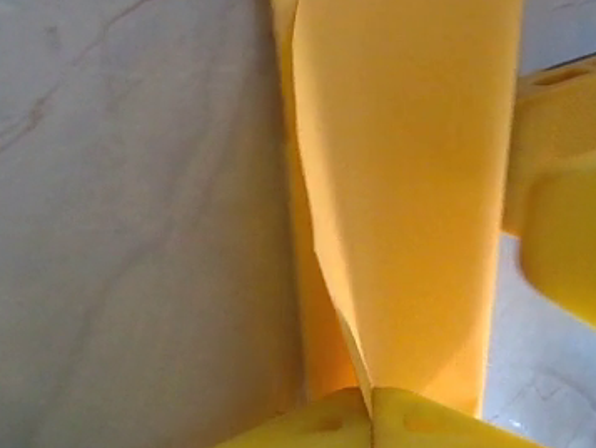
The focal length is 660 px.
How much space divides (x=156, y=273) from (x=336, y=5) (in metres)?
0.04

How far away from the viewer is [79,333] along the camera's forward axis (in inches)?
2.70

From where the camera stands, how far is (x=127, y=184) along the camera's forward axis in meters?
0.07

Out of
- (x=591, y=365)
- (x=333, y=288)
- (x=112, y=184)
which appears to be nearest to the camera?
(x=112, y=184)

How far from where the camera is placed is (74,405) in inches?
2.76

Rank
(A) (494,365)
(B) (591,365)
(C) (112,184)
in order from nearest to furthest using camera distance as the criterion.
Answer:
(C) (112,184) → (A) (494,365) → (B) (591,365)

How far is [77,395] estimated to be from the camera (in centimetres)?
7.0

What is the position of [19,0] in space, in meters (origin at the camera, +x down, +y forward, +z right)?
(-0.019, 0.057, -0.024)

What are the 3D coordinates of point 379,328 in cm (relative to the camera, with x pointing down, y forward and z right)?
(1.5, 9.6, 1.2)

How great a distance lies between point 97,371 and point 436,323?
52 mm

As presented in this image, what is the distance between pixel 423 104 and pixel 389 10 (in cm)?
1.4

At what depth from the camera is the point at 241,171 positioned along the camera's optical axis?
80 mm

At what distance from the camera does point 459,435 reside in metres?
0.08

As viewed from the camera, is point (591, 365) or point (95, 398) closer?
point (95, 398)

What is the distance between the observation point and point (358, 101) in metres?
0.09

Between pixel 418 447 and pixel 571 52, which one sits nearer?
pixel 418 447

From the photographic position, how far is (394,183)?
93 millimetres

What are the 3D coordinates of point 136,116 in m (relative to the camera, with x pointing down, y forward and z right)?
(-0.011, 0.068, -0.016)

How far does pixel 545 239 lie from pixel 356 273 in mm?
27

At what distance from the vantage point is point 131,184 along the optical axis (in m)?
0.07

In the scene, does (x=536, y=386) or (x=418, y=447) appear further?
(x=536, y=386)

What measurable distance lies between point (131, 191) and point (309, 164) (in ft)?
0.08

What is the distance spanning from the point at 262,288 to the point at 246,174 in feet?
0.05
